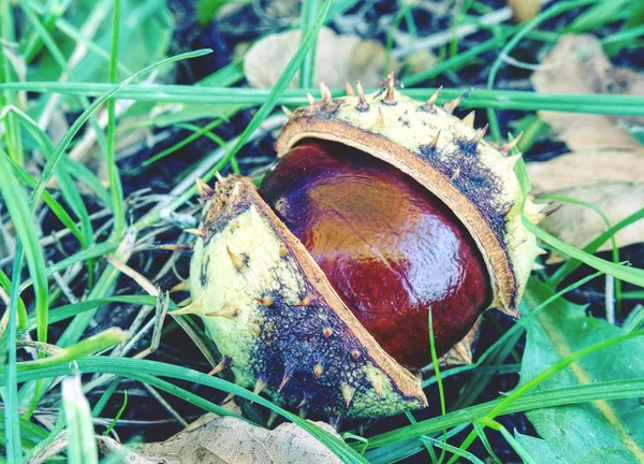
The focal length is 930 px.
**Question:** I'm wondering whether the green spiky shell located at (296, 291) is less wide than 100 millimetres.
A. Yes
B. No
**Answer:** A.

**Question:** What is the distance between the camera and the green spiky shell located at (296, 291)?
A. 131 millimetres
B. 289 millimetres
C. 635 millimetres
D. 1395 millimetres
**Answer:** A.

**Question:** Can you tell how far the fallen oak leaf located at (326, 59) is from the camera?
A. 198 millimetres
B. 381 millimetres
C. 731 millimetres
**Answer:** A.

